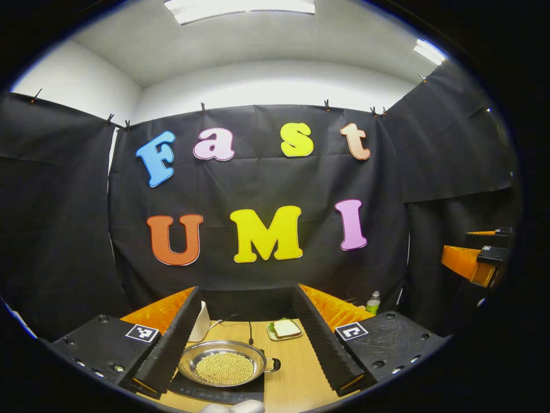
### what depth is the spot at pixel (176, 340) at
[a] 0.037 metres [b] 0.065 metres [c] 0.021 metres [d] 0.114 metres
[b]

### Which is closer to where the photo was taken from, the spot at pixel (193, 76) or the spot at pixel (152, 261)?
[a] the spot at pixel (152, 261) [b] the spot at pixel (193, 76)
[a]

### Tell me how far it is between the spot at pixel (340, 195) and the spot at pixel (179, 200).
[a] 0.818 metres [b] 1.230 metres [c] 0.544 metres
[a]

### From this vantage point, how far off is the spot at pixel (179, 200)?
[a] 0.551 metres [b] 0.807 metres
[b]

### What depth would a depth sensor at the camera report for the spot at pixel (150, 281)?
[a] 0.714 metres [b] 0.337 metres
[a]

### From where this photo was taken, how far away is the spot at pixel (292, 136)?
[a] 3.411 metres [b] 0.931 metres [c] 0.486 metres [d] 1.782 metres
[b]

